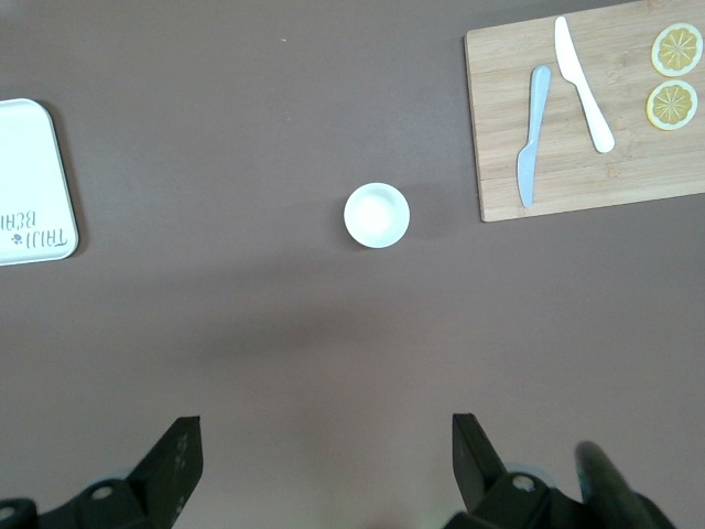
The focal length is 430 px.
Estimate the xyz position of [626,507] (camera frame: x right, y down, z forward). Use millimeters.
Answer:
(59, 52, 92)

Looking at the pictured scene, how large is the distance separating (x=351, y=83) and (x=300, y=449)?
0.53m

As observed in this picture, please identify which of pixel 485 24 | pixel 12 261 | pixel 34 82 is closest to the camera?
pixel 485 24

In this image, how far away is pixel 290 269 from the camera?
1.968 feet

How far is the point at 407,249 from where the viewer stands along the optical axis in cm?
58.8

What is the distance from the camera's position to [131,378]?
2.103 feet

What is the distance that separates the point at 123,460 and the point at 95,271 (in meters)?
0.30

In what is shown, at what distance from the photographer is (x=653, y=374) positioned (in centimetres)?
60.2

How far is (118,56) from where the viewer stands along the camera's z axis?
0.56 metres

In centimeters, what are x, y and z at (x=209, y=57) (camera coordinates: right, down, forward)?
(-19.0, -27.3, 55.5)

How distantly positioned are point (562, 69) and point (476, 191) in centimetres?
18.0

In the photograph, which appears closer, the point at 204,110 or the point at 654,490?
the point at 204,110

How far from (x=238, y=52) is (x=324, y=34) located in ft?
0.38

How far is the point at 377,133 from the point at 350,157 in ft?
0.15

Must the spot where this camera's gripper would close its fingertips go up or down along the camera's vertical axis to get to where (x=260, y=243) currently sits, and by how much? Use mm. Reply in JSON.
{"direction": "up", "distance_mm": 92}

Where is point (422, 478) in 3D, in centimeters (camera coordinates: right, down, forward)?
(10.3, 32.5, 64.8)

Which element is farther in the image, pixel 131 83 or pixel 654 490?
pixel 654 490

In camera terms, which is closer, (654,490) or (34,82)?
(34,82)

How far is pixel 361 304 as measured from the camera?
60.4 centimetres

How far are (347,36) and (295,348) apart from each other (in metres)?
0.43

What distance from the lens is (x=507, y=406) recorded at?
2.034 ft

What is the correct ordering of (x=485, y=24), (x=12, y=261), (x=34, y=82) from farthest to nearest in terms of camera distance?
(x=12, y=261)
(x=34, y=82)
(x=485, y=24)

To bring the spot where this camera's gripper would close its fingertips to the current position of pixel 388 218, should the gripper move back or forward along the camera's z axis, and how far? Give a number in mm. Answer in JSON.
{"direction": "forward", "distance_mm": 372}

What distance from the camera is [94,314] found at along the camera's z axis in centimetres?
62.6

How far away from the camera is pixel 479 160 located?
55.4 centimetres

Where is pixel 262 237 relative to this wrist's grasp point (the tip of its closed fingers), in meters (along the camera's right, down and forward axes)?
(-0.118, -0.100, 0.430)

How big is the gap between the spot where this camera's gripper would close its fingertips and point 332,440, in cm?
52.1
